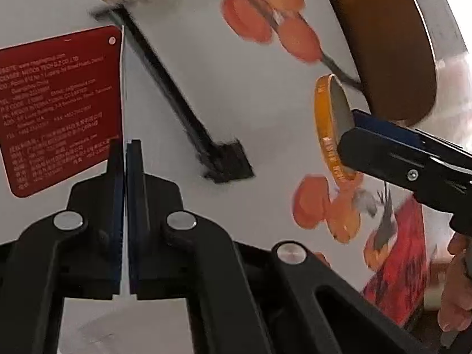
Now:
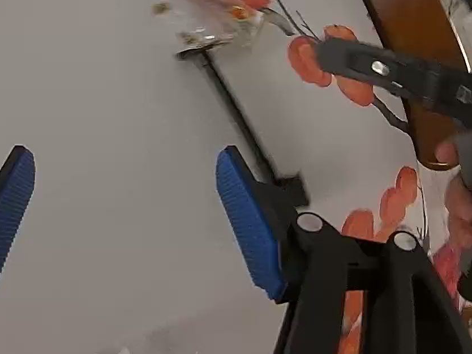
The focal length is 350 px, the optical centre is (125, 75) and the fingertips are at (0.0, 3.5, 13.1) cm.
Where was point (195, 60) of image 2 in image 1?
[114, 18]
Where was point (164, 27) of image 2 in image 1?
out of view
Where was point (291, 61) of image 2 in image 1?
[224, 16]
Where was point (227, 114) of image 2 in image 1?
[153, 77]
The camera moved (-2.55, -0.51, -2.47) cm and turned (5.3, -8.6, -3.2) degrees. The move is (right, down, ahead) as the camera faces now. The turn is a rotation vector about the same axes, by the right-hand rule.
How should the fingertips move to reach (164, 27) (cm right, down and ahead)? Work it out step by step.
In image 1: out of view, so can't triangulate
Depth ~ 28.4 cm
Right of the camera = (x - centre x) * depth / focal length = (164 - 125) * 28.4 / 350 = 3.2 cm
Down from the camera = (y - centre y) * depth / focal length = (27 - 75) * 28.4 / 350 = -3.9 cm
From the fingertips = (right, down, depth) - fingertips = (3.2, -3.9, 28.4) - (0.0, 3.5, 13.1) = (3.2, -7.4, 15.3) cm
Would the fingertips close on that exact spot? no
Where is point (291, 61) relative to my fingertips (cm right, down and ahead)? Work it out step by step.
In image 1: (224, 16)
Lens distortion: too large to triangulate
Depth ~ 30.9 cm
Right of the camera ~ 15.9 cm
Down from the camera ~ -1.3 cm
From the fingertips = (right, down, depth) - fingertips = (15.9, -1.3, 30.9) - (0.0, 3.5, 13.1) = (15.9, -4.8, 17.8) cm
Would the fingertips close on that exact spot? no
